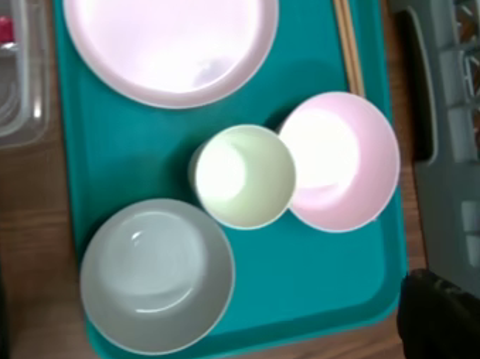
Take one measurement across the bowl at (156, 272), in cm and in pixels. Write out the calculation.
Physical span: about 12.0 cm
Edge pixels: (81, 277), (234, 277)
Span in the image = 234 - 81 = 153 px
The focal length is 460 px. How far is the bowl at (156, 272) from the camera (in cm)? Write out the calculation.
Distance = focal length * physical span / span in the image = 460 * 12.0 / 153 = 36.1 cm
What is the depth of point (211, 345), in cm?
40.4
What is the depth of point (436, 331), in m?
0.082
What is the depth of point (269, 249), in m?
0.426
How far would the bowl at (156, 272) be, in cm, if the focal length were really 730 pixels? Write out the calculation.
Distance = focal length * physical span / span in the image = 730 * 12.0 / 153 = 57.3 cm
